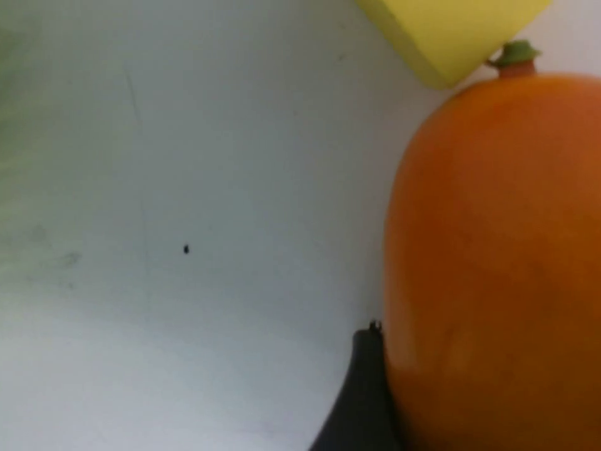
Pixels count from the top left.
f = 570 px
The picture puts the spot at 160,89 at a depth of 0.120 m.
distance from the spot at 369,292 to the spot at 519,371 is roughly 0.053 m
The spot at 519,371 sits 0.077 m from the camera.
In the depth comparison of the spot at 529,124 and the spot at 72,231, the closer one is the spot at 529,124.
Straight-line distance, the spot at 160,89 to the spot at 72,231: 0.039 m.
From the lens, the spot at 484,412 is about 0.079 m away.
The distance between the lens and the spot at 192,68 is 0.119 m.
